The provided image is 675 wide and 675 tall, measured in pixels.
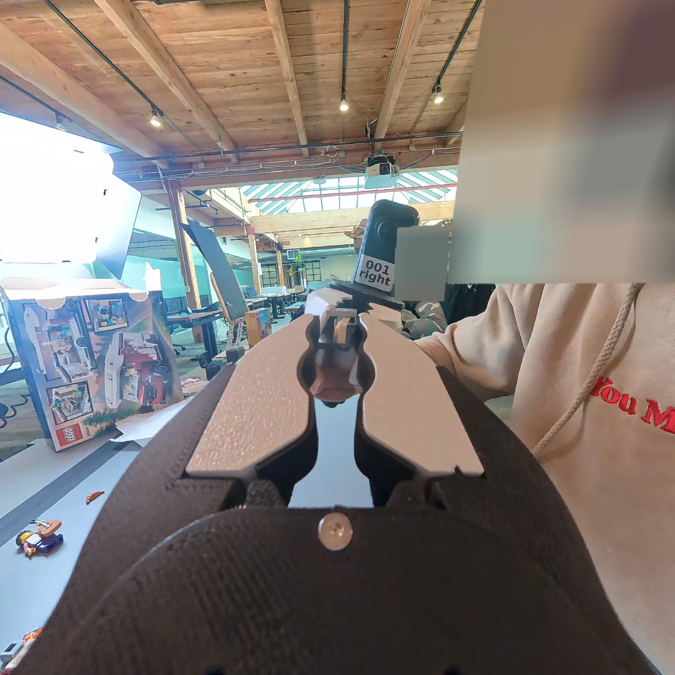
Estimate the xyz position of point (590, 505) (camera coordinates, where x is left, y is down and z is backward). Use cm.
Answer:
(-19.1, 12.7, -21.4)

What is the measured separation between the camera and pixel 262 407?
7.9 cm

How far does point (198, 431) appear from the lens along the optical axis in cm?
7.2

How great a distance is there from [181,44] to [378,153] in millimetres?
2840

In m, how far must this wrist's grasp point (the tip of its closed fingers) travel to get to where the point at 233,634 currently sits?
0.117

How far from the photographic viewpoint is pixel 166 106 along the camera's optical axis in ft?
12.253

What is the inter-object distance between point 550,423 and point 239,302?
132.9 centimetres

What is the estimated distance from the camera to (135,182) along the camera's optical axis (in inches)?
194.83

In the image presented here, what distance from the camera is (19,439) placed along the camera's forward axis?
2098 mm

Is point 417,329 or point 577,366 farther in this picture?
point 417,329

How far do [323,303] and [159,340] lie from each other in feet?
1.889

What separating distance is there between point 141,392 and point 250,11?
3657mm

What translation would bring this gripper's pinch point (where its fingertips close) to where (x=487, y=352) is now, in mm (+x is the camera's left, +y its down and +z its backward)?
(-216, 31, -263)

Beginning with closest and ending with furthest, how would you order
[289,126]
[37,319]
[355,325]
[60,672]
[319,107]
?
[60,672]
[355,325]
[37,319]
[319,107]
[289,126]

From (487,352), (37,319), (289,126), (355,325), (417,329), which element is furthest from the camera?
(289,126)

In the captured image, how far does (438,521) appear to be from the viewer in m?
0.051

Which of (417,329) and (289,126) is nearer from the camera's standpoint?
(417,329)

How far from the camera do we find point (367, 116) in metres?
4.236

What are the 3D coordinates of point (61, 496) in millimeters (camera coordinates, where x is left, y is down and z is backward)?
(363, 209, -372)

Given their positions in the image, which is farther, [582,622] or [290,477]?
[290,477]

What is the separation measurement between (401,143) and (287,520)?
18.906 ft

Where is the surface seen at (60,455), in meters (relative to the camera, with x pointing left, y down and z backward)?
(0.464, 0.198, -0.475)

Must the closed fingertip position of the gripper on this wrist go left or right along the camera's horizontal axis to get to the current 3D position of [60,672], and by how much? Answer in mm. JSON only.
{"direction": "left", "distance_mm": 35}

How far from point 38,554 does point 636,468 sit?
53.0 centimetres

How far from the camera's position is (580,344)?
25.9 centimetres

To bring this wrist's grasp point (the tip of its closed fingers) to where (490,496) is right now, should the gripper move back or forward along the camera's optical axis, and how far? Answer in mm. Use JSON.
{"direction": "back", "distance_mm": 85}

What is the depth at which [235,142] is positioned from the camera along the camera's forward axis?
478.7 cm
